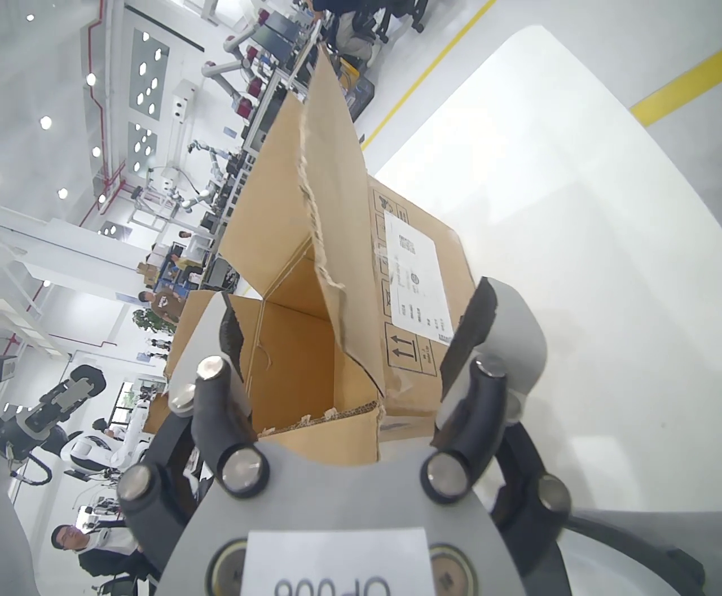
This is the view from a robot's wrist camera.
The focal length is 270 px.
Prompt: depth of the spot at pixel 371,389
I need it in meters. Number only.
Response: 0.403

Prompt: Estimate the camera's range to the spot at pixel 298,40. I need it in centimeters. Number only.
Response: 248.0

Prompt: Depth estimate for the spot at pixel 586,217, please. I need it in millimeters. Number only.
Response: 226

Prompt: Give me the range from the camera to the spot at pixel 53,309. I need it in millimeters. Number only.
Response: 4568

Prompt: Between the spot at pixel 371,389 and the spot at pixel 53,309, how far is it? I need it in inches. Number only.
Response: 263.4

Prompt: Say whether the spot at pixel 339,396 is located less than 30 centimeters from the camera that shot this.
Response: nope

